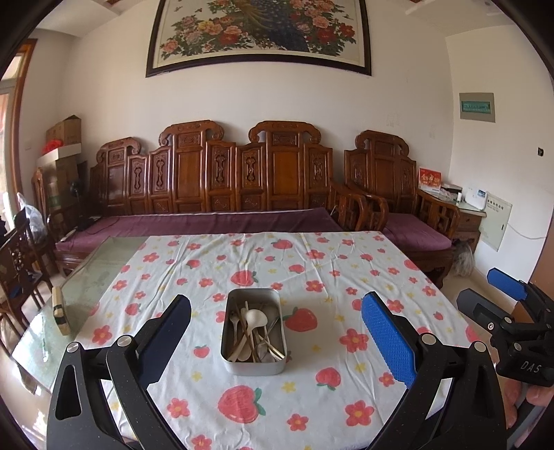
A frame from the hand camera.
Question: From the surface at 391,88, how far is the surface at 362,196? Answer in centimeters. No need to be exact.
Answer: 119 cm

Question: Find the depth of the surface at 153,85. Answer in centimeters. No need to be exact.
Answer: 116 cm

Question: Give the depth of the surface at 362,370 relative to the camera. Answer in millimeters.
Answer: 343 mm

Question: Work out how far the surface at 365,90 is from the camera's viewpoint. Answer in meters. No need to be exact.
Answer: 1.29 m

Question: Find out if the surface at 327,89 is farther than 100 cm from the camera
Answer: Yes

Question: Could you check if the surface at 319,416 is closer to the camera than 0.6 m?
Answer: Yes

